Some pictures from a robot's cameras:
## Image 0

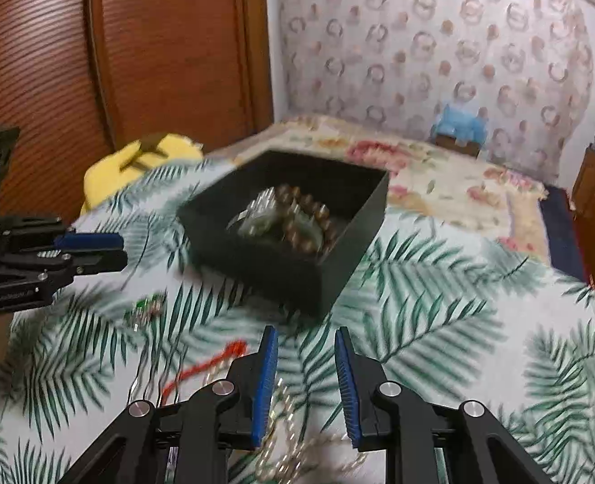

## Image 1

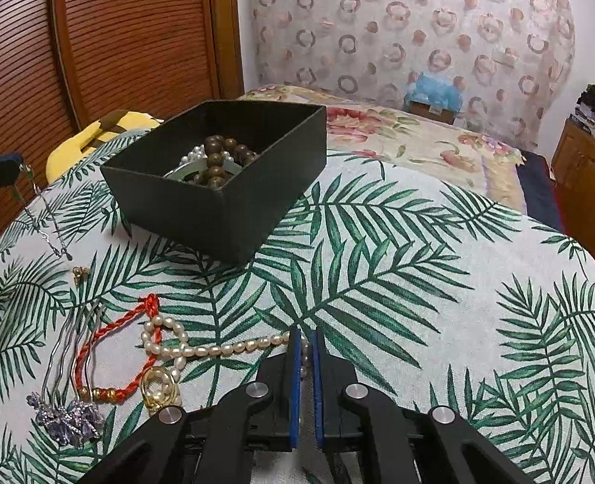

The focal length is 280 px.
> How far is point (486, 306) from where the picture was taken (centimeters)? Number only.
13.2
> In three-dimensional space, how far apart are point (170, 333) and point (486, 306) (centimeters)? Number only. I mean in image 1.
18.0
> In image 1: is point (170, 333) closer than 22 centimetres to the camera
Yes.
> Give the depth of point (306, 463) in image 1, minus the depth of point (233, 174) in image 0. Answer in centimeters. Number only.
-15.8
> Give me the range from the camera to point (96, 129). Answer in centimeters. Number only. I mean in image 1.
54.4
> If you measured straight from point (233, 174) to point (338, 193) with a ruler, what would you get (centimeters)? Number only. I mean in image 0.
9.8
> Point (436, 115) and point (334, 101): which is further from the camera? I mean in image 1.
point (436, 115)
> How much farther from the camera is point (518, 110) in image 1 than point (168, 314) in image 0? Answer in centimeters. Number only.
105.8
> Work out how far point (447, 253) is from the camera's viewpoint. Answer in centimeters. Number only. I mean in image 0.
21.9
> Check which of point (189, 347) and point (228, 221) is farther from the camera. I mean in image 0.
point (228, 221)
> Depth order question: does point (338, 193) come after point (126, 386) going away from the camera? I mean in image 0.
Yes.
